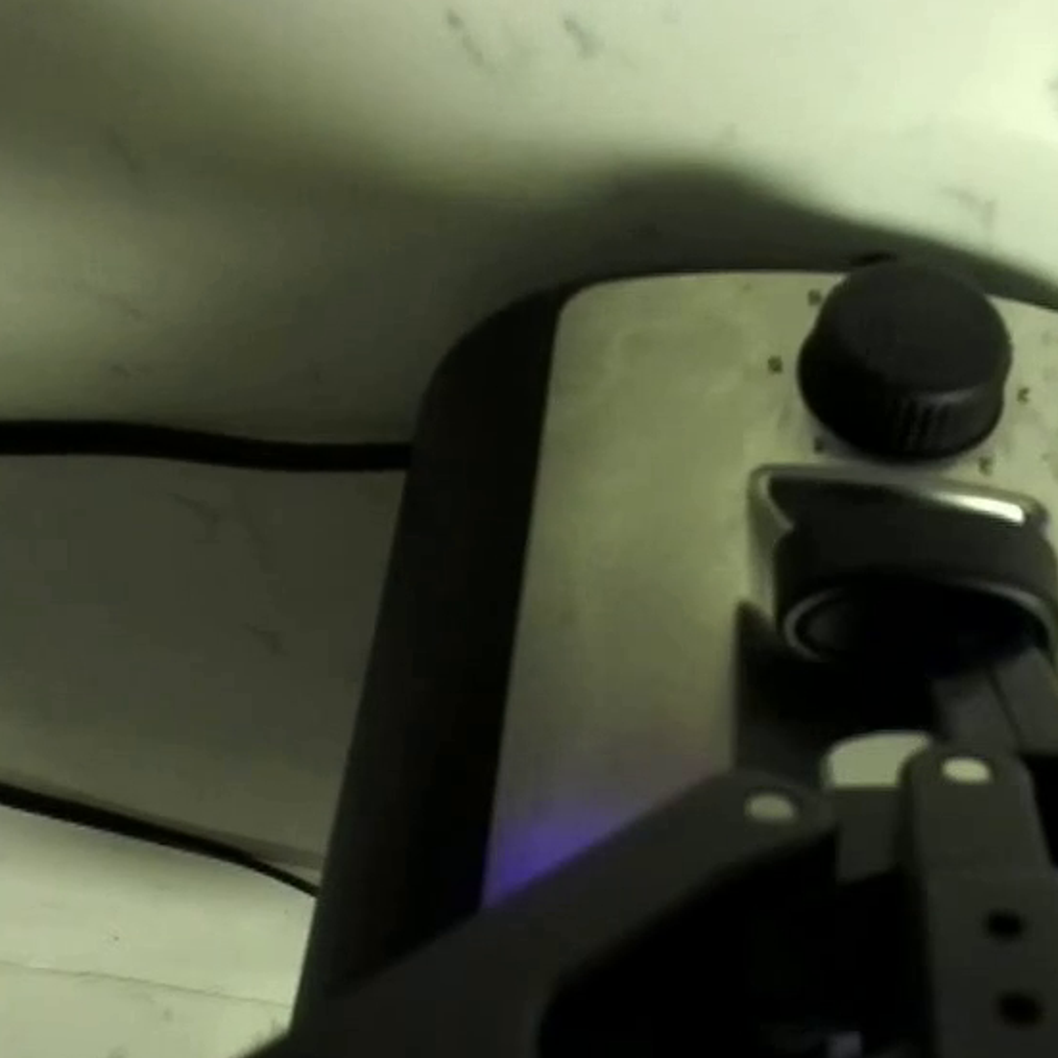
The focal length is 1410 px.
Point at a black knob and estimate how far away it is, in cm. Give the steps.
Pixel: (905, 361)
Opposite edges: (817, 321), (1002, 406)
Apparent span = √((1002 − 817)² + (406 − 321)²) = 204 px
Real span ≈ 2.8 cm
Depth = focal length × real span / apparent span = 1410 × 2.8 / 204 = 19.4 cm
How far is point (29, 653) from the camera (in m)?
0.368
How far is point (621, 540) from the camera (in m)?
0.194
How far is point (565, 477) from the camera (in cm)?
20.3
